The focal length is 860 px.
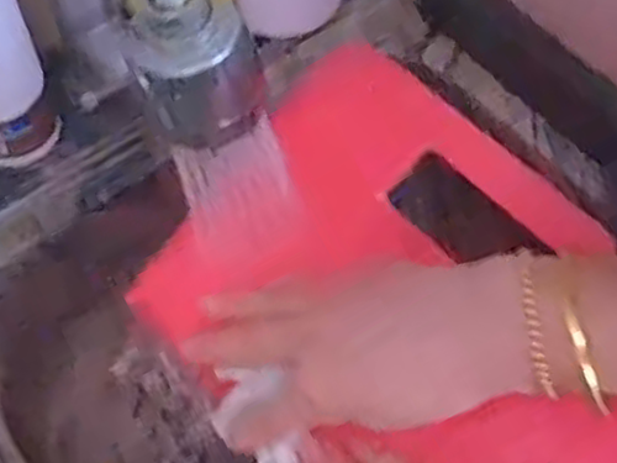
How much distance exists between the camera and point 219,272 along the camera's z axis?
0.430 meters

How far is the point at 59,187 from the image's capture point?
2.095 feet

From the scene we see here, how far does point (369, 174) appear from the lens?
0.436 meters

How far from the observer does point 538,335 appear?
0.314 metres

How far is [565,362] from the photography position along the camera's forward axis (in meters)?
0.312

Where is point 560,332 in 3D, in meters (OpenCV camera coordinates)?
(0.090, 0.036, 0.311)

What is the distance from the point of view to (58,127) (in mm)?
622

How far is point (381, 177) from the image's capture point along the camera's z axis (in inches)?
17.15

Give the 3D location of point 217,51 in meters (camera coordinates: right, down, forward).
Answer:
(-0.035, -0.069, 0.327)

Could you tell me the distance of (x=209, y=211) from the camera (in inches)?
16.72

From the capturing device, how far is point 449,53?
0.715m

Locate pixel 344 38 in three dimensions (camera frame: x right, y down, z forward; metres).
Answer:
(0.030, -0.164, 0.733)

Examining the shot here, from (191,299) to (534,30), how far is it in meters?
0.373
